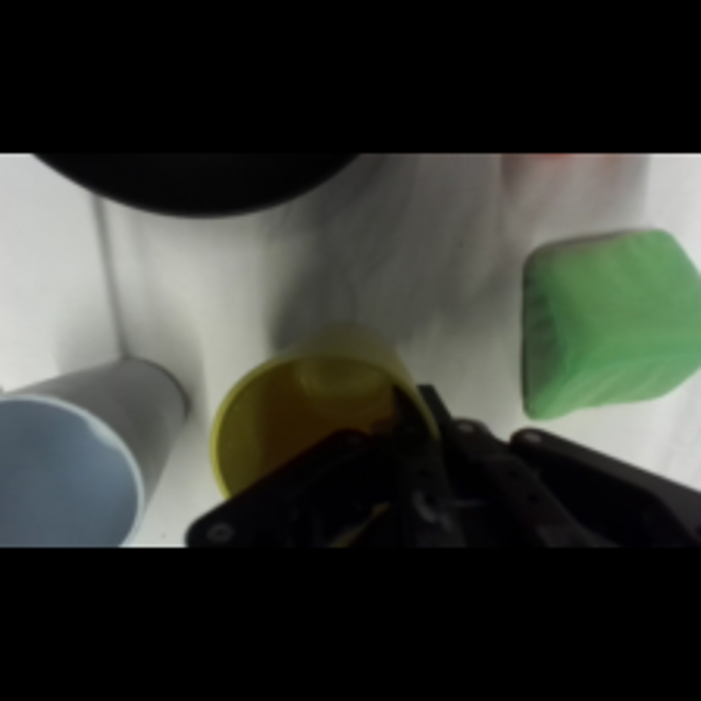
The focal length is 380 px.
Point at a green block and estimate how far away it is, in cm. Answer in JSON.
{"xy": [618, 320], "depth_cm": 18.1}
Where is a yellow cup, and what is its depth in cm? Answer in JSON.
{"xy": [345, 377], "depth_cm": 20.3}
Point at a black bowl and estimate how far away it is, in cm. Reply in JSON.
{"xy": [164, 183], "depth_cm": 15.8}
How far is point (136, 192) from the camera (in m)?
0.143
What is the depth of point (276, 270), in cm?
20.6
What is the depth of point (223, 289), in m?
0.208
